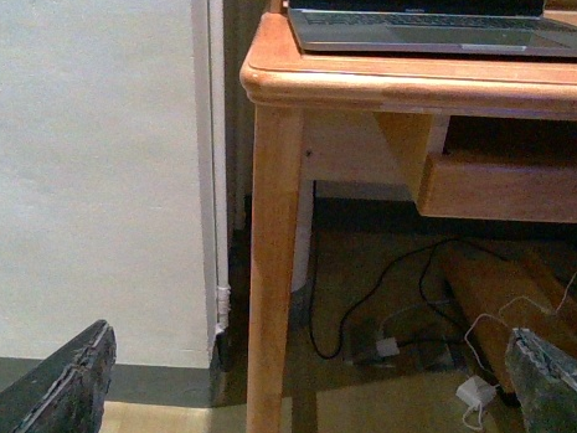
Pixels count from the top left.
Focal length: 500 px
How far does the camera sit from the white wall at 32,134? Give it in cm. about 68.8 cm
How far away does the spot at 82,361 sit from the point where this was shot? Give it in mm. about 82 mm
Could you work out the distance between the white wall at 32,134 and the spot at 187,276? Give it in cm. about 31.7 cm
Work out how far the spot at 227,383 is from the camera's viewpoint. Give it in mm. about 1005 mm
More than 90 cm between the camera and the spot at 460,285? yes
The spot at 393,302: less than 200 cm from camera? yes
